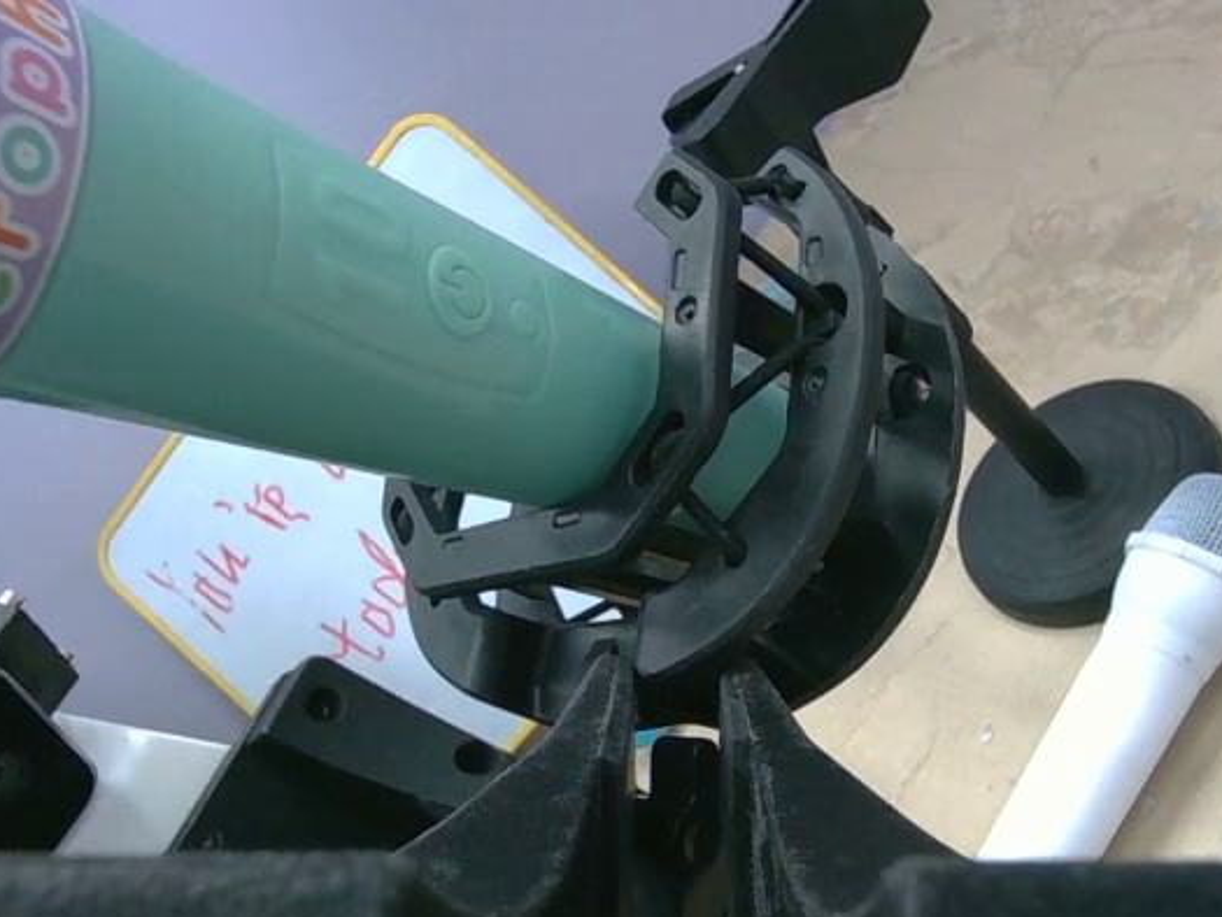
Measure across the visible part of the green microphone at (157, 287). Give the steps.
Real span ≈ 3.7 cm
Edge pixels: (137, 423), (191, 73)
Span in pixels = sqrt((191 - 137)^2 + (423 - 73)^2) = 354 px
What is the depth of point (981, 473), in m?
0.44
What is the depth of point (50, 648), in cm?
18.3
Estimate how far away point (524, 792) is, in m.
0.09
